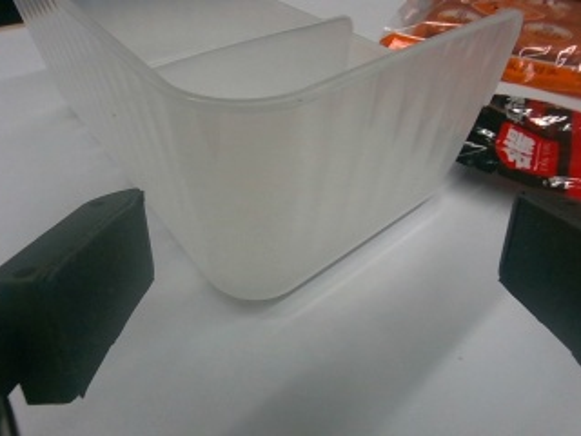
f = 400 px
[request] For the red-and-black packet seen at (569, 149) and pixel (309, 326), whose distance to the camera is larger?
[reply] The red-and-black packet seen at (569, 149), I'd say.
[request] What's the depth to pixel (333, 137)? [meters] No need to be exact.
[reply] Maybe 0.10 m.
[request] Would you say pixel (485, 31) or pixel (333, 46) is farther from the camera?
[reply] Pixel (333, 46).
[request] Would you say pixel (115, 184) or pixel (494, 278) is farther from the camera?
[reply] Pixel (115, 184) is the farther one.
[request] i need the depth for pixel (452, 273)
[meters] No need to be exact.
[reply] Approximately 0.17 m.
